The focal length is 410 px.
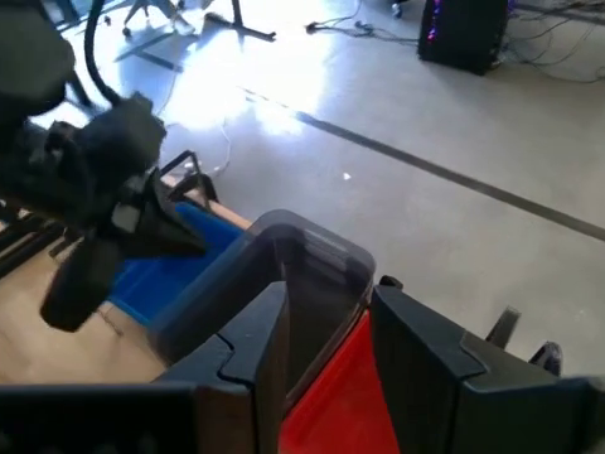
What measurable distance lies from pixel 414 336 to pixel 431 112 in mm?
2484

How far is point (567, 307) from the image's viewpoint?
1492 mm

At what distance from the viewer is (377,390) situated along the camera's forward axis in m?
0.433

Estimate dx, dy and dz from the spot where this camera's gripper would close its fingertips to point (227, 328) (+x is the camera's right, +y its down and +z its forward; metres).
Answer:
(-0.022, 0.000, -0.032)

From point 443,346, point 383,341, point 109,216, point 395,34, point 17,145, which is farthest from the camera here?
point 395,34

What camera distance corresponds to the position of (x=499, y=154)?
6.848 ft

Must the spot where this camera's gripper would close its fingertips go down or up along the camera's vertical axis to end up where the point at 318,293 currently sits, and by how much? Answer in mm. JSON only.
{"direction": "down", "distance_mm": 65}

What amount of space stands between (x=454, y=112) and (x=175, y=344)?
233.0 cm

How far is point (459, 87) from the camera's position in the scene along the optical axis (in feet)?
8.293

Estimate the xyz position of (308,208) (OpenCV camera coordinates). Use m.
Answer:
(0.025, -0.083, 1.886)

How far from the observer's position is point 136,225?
30.8 centimetres

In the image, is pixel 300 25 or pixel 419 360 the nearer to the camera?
pixel 419 360

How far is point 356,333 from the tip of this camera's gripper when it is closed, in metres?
0.320

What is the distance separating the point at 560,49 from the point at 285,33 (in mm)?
1923

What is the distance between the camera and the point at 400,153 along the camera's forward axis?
83.96 inches

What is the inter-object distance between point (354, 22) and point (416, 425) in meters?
3.631

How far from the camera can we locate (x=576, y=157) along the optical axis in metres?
2.046

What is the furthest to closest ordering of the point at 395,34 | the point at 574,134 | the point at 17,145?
the point at 395,34, the point at 574,134, the point at 17,145

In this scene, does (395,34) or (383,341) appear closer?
(383,341)

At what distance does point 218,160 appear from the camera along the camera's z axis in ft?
7.079

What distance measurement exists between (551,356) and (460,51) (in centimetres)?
257.8

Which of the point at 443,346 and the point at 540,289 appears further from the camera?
the point at 540,289

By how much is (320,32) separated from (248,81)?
0.869m

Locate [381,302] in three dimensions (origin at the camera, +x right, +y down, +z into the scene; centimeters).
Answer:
(1.8, 1.7, 9.4)

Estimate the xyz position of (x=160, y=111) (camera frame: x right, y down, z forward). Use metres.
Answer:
(-0.881, -0.715, 2.519)

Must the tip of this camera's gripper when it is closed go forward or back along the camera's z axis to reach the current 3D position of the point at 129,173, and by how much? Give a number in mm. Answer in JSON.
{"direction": "forward", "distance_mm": 190}

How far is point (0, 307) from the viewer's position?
58.8cm
